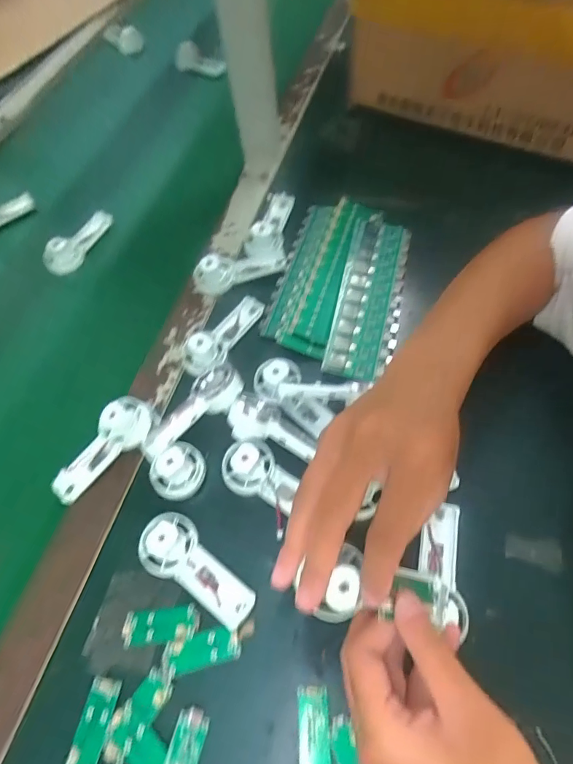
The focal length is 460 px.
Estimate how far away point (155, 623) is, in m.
0.312
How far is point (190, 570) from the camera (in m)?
0.309
